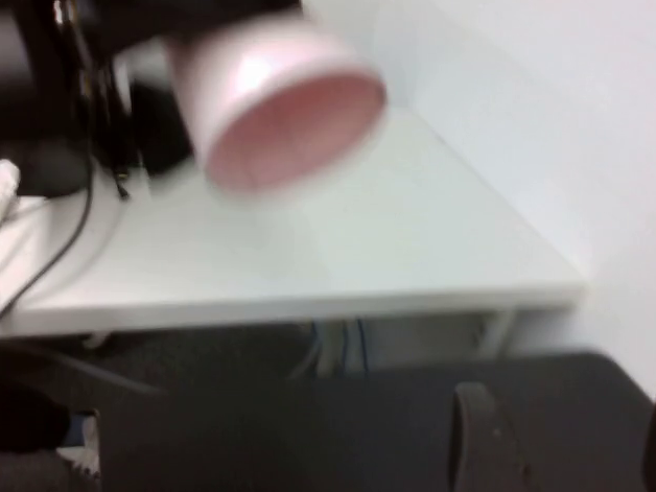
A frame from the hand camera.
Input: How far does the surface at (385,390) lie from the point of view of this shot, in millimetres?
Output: Maybe 658 millimetres.
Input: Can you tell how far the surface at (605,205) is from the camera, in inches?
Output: 31.4 inches, roughly.
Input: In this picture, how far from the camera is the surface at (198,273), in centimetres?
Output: Somewhere near 73.4 centimetres.
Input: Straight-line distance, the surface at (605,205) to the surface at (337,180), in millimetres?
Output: About 388 millimetres, straight-line.
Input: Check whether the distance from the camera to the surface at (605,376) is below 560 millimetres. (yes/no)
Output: No.
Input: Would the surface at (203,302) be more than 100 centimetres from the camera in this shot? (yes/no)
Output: No.
